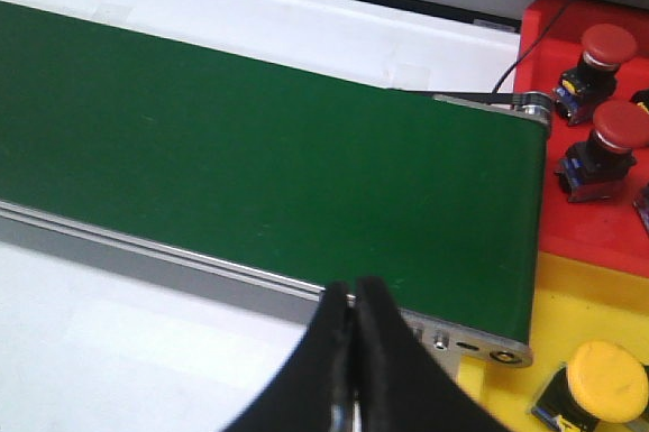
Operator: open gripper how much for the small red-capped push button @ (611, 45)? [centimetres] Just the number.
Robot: 3.5
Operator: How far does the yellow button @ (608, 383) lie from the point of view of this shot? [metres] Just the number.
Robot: 0.262
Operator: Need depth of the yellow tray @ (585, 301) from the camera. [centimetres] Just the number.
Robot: 36.6
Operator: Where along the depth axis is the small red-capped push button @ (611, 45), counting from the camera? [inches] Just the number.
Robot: 15.6
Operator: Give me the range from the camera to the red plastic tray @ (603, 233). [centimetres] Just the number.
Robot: 39.4
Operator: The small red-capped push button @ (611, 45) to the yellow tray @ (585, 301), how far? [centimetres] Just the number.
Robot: 18.0
